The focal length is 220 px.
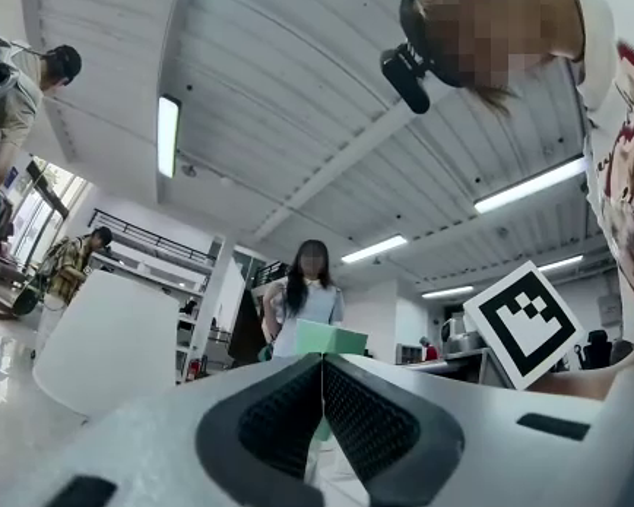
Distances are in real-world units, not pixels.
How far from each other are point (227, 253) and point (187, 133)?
214.3 cm

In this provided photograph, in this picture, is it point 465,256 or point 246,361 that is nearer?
point 465,256

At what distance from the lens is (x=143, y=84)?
1.564 meters

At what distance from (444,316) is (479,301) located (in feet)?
21.949

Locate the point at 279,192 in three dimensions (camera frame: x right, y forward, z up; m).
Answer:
(-0.529, 3.021, 0.869)

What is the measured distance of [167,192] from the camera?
3.338 metres

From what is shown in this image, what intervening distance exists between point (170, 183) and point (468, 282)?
614.6 centimetres

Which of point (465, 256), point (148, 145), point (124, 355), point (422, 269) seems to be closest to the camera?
point (124, 355)

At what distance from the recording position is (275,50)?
1.342m

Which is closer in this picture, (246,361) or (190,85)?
(190,85)

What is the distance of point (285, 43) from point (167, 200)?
348.1 cm

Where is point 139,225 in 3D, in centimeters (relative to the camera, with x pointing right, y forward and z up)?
(-627.5, 653.4, 94.6)

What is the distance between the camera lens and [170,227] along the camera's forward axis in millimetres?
7140

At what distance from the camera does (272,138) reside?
2.188 m

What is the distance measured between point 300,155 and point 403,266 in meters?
3.353

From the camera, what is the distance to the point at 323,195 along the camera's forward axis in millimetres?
2942

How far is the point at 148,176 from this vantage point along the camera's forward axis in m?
2.955

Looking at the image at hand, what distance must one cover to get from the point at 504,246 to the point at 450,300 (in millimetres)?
2436

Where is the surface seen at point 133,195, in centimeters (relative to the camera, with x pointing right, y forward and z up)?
(-338.1, 329.9, 105.7)

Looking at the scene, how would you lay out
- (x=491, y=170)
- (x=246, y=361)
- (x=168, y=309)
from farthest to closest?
(x=246, y=361), (x=491, y=170), (x=168, y=309)

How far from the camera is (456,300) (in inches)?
203.12

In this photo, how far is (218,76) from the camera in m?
1.565

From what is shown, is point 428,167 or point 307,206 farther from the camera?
point 307,206
